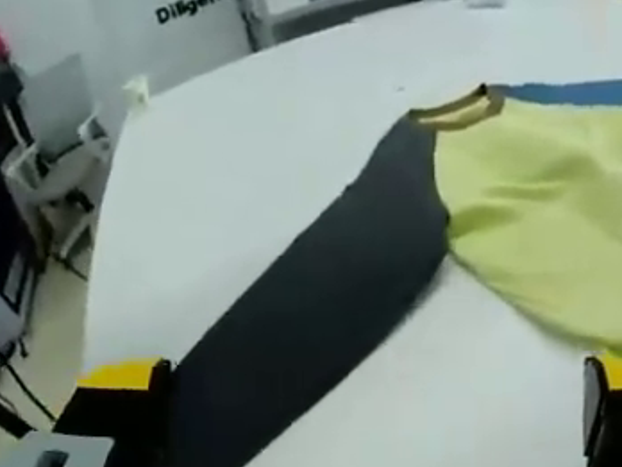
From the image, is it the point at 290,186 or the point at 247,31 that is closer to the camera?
the point at 290,186

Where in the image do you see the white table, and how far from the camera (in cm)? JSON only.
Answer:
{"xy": [344, 104], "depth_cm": 53.7}

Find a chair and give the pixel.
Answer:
(56,151)

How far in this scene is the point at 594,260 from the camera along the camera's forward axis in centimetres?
22.0

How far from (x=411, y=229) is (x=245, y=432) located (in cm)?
19.5

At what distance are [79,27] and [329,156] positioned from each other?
7.426 feet

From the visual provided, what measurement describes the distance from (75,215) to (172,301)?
2.099 meters

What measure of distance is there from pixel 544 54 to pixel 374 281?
1.840ft

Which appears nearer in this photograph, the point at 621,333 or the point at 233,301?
the point at 621,333

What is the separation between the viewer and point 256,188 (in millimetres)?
426

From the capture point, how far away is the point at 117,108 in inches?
84.81

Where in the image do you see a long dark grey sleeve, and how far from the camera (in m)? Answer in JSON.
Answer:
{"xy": [306, 319], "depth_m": 0.271}

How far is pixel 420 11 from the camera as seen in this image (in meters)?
0.960

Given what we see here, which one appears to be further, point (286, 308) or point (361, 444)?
point (286, 308)

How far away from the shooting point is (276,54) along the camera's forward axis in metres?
0.914

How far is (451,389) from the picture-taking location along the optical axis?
203 mm

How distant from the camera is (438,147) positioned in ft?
1.247

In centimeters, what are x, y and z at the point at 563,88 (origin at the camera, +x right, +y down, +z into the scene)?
(34.6, -19.8, 41.3)

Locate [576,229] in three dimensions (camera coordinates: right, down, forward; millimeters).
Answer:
(206, 2, 246)

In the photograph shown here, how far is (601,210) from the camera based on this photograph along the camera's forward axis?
0.244 meters

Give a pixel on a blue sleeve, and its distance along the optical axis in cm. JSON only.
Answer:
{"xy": [603, 95], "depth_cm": 37.7}
